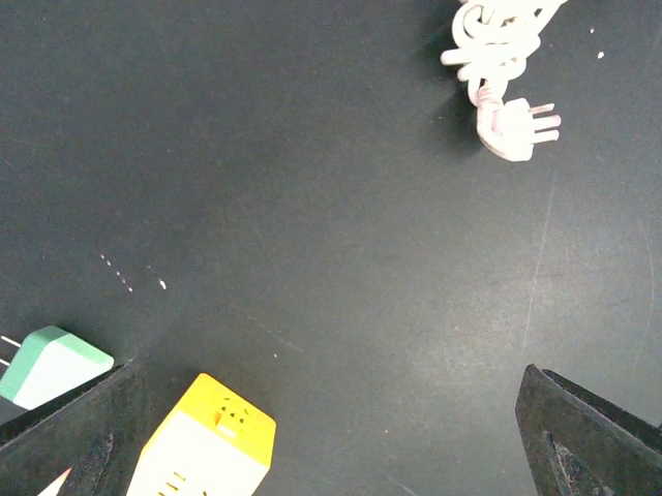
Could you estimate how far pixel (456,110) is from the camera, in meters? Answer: 0.270 m
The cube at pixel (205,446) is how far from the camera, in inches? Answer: 8.0 in
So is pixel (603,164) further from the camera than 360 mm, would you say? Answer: no
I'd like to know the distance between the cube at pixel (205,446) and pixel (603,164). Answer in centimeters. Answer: 30.8 cm
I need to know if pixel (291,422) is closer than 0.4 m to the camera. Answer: yes
